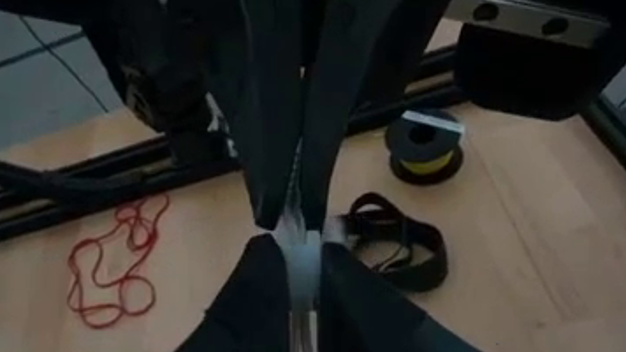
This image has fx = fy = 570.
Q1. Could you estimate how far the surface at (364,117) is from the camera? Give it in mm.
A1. 602 mm

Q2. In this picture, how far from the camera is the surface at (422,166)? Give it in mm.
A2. 531 mm

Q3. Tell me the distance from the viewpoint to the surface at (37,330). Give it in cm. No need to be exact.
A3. 52 cm

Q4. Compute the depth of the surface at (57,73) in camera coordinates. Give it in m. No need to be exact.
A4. 2.39 m

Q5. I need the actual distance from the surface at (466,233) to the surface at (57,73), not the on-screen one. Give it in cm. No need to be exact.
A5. 232 cm

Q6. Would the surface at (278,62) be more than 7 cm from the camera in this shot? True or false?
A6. True

